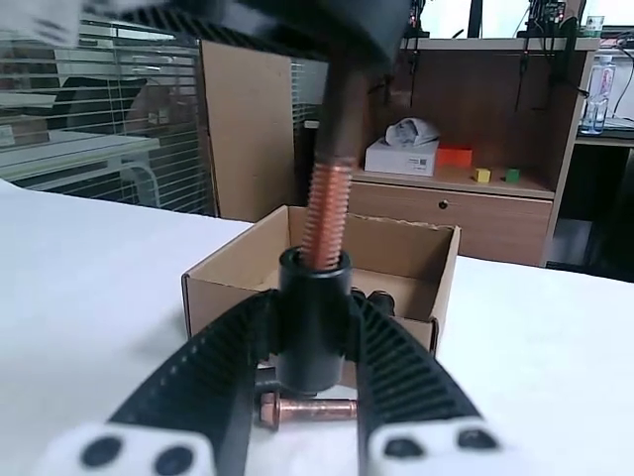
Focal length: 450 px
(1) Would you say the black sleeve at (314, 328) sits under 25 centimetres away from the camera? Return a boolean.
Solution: True
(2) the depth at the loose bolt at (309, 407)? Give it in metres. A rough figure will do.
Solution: 0.23 metres.
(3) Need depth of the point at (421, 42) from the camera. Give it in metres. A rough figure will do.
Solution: 1.04 metres.
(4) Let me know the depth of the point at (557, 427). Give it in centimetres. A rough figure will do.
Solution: 24 centimetres.
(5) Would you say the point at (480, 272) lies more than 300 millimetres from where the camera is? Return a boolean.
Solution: True
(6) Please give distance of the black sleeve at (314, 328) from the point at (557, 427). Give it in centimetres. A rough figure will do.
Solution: 18 centimetres.
